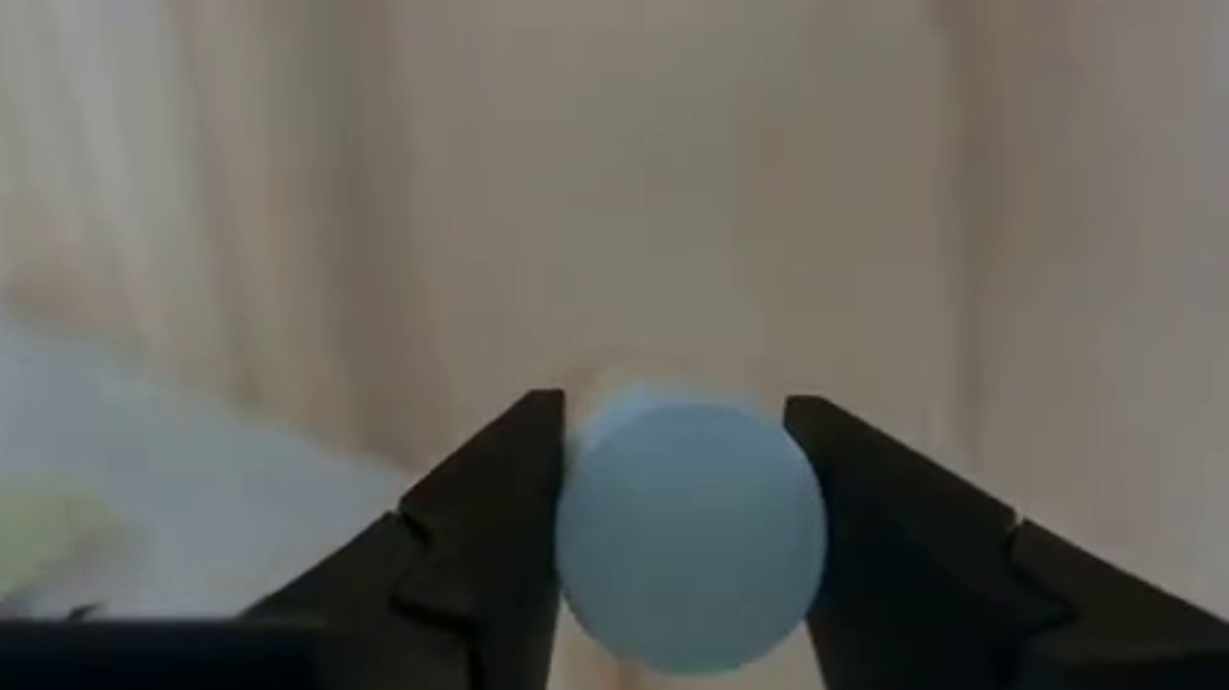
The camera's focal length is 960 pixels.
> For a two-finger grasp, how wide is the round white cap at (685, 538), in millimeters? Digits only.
25
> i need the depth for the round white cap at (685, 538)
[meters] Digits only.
0.086
